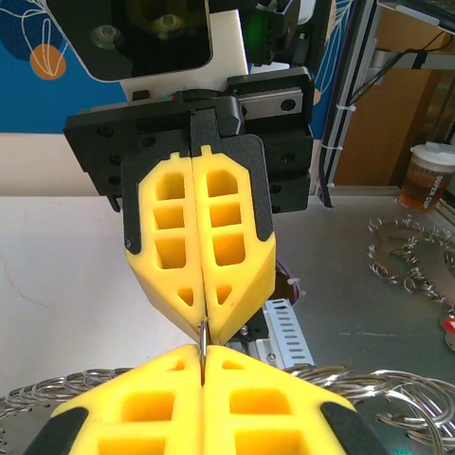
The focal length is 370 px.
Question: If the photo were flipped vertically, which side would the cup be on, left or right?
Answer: right

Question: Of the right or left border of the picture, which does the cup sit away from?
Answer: left

